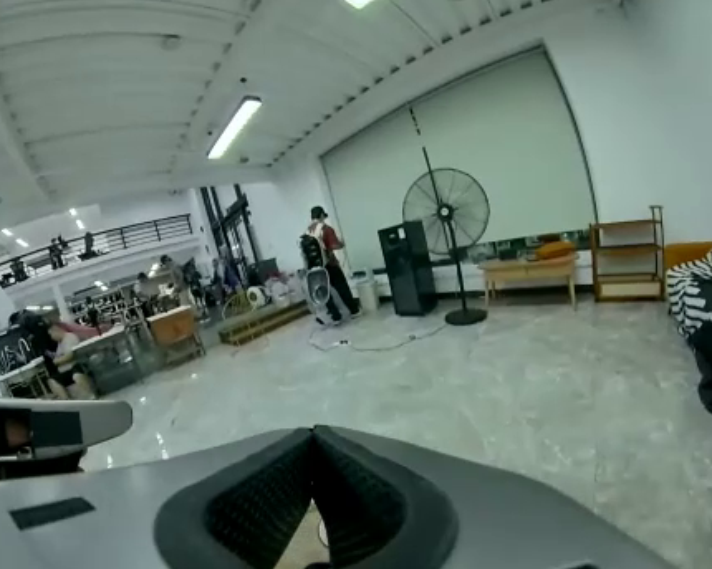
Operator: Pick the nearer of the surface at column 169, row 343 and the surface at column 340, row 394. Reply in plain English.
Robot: the surface at column 340, row 394
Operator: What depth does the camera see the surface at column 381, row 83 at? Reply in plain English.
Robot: About 2.78m from the camera.
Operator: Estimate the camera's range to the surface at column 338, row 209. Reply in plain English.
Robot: 4.04m, roughly.
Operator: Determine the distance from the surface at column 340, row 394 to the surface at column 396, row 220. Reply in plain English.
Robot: approx 2.63m
